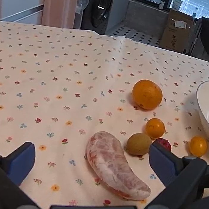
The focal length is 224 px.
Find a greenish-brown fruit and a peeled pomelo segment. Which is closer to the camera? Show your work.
Greenish-brown fruit: at (137, 143), depth ≈ 23.9 cm
Peeled pomelo segment: at (116, 167), depth ≈ 20.7 cm
Comparison: 20.7 < 23.9
Closer to the camera: peeled pomelo segment
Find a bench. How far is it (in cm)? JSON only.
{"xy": [23, 84], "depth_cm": 30.9}
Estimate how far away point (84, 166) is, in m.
0.221
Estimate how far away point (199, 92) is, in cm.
31.5
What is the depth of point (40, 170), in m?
0.206
